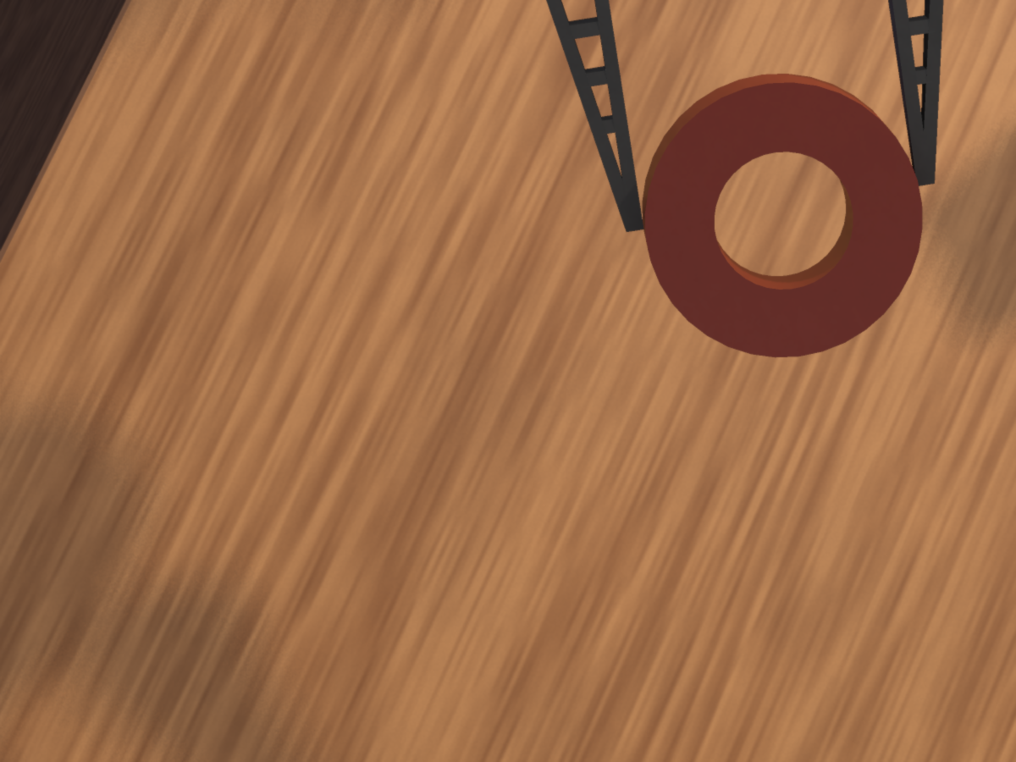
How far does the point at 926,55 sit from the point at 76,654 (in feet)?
1.010

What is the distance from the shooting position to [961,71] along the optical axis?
1.044 meters

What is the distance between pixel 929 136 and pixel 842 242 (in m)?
0.032

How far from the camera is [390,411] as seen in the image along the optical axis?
101.7cm

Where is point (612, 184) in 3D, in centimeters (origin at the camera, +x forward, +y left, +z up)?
(84.3, -2.4, 4.5)

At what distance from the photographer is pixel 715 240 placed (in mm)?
839

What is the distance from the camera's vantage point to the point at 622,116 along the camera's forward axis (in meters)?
0.838

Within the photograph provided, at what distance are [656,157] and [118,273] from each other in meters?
0.233

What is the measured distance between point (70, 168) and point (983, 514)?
0.275 meters

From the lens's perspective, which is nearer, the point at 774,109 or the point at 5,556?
the point at 774,109

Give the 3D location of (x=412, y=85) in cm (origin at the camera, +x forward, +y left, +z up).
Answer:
(104.2, 2.7, 8.5)

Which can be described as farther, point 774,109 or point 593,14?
point 593,14

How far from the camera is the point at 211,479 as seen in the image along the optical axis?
1012 mm

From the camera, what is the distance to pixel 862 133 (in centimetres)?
83.4

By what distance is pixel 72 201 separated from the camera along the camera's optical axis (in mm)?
1032

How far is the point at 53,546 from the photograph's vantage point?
1.007 meters

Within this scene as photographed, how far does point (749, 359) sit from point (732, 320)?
0.180m

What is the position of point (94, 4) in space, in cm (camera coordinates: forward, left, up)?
(193.4, 22.0, 20.0)

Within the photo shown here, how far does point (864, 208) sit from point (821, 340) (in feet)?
0.106

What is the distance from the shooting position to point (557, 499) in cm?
101.1
